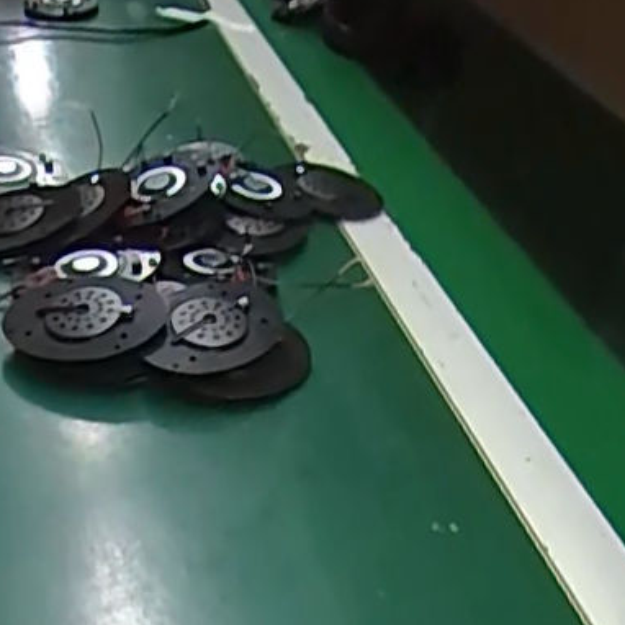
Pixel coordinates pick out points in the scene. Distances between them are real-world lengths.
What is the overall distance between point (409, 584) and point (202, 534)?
94 mm

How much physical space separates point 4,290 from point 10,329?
0.05m

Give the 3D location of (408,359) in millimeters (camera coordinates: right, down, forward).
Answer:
(54, 27, 552)

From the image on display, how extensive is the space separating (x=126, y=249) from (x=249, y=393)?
0.14m

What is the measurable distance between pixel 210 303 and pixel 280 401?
0.07 metres

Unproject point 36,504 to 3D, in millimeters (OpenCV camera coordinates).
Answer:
(-125, 87, 430)

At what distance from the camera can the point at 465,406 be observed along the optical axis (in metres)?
0.53

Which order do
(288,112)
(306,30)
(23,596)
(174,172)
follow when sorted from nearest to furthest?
(23,596) < (174,172) < (288,112) < (306,30)

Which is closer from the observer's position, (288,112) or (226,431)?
(226,431)

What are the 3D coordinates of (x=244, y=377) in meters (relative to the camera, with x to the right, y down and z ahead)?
(-0.035, 0.034, 0.502)

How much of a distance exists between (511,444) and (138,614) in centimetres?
22.1

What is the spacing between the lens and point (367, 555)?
428 mm

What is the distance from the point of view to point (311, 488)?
0.46 metres

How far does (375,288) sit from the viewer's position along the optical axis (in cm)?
58.6

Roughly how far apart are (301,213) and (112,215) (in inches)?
5.30

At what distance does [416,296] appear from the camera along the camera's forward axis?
61.5 cm

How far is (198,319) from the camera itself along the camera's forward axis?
0.51 m

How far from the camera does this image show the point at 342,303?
573mm

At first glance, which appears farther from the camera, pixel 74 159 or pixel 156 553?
pixel 74 159

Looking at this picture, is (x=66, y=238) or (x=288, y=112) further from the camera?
(x=288, y=112)

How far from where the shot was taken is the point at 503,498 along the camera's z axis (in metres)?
0.46

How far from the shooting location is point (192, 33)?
942 mm

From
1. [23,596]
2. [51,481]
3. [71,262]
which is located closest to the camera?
[23,596]
